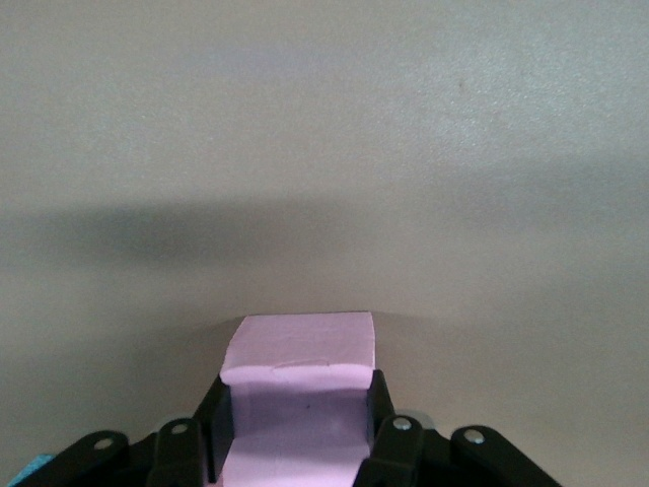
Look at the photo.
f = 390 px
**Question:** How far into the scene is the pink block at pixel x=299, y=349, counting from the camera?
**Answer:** 14.9cm.

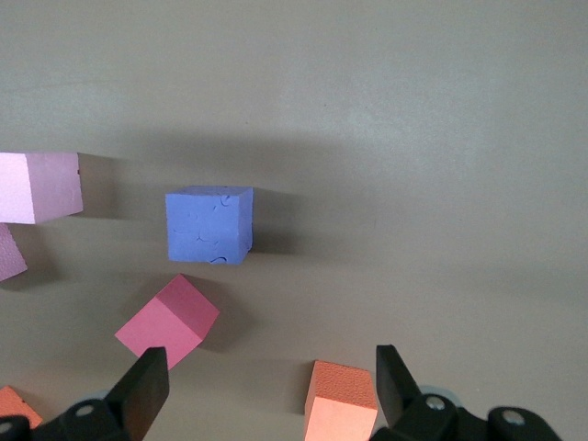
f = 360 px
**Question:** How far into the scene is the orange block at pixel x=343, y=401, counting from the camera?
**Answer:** 32.8cm.

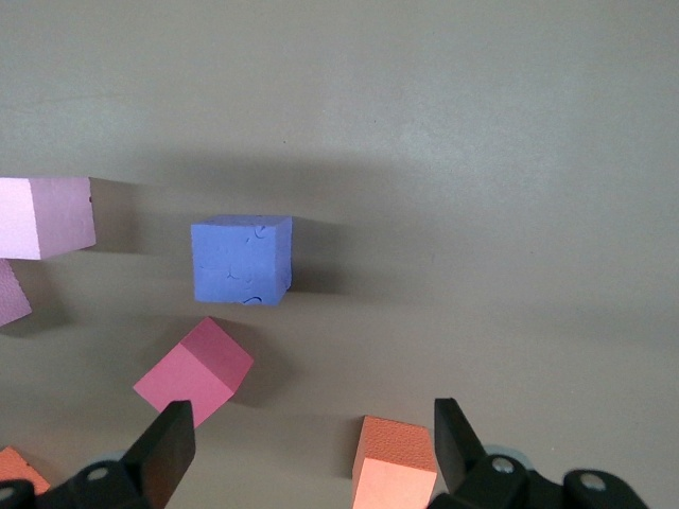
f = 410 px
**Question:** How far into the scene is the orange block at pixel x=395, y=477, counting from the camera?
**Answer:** 32.8cm.

